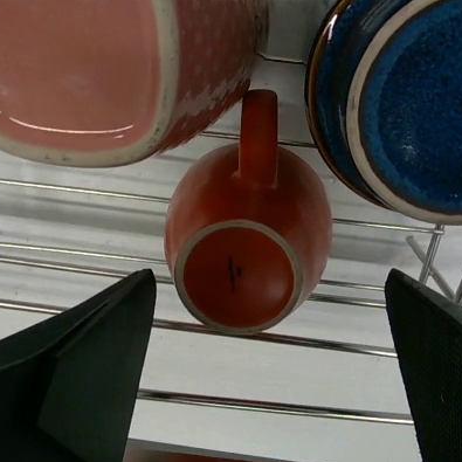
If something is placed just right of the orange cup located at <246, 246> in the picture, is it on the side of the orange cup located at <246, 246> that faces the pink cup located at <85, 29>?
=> no
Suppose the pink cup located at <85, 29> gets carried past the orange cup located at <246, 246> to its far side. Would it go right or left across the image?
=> right
